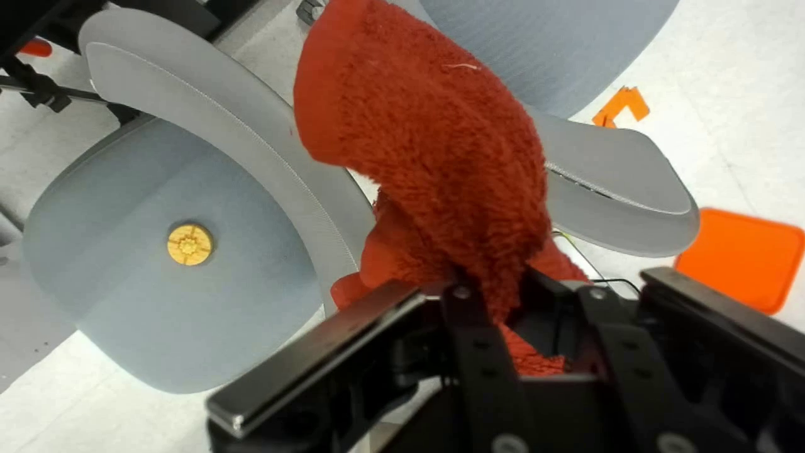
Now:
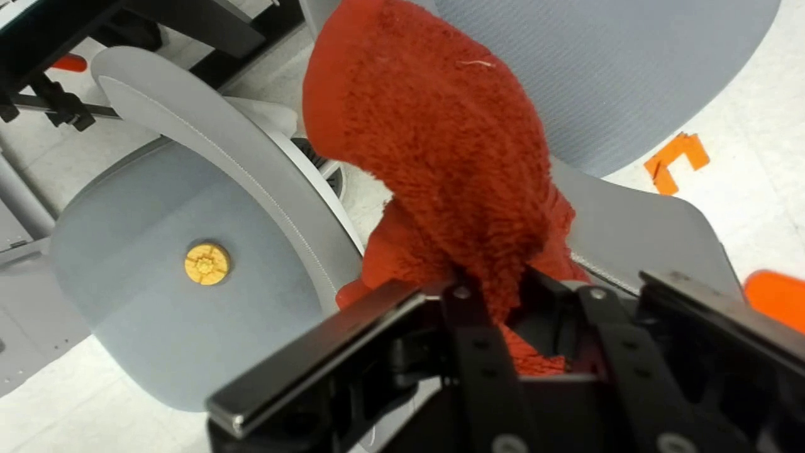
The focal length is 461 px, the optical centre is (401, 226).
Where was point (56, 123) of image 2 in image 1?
[33, 104]
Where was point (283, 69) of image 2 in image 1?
[239, 53]
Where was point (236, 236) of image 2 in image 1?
[216, 214]
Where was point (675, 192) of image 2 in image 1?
hidden
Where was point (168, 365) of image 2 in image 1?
[160, 350]
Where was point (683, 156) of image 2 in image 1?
[626, 108]
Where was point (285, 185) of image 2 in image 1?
[284, 131]
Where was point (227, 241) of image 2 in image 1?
[209, 220]
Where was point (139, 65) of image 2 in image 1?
[134, 26]
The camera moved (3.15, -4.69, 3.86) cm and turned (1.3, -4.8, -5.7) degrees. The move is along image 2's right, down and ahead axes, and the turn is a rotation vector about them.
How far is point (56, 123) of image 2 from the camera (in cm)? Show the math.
Match in image 1: (33, 104)
Lens distortion: small
With the camera's turn undone = (33, 104) rotated by (-1.3, 4.8, 5.7) degrees = (107, 90)
Shift in x = 107 - 56 = 51 px
Pixels from centre = 107 - 401 = -294 px
Depth = (focal length · move right - pixels from centre · move ahead) / shift = (461 · 3.15 - (-294) · 3.86) / 51 = (1452.15 - (-1134.84)) / 51 = 2586.99 / 51 = 50.7 cm
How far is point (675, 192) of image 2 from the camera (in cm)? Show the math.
Match in image 1: hidden, so can't triangulate
Depth by eye ≈ 120.4 cm
